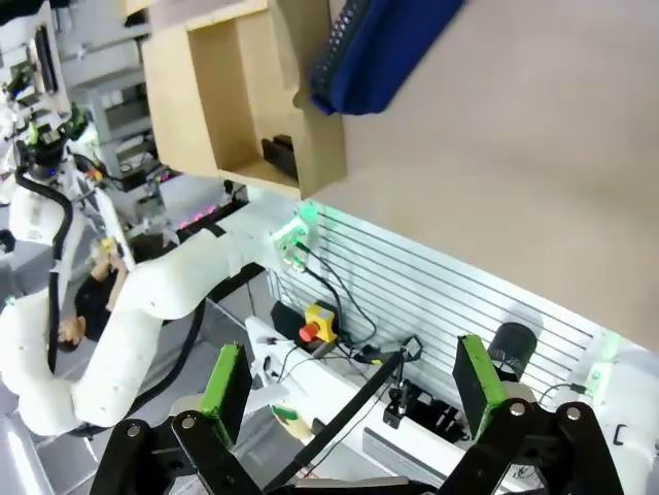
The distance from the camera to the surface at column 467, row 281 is 24.5 in.
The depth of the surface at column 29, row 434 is 94.0 in.
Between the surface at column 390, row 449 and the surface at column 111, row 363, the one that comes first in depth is the surface at column 111, row 363.
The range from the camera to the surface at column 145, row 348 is 24.7 in.
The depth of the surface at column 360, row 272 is 31.7 in.
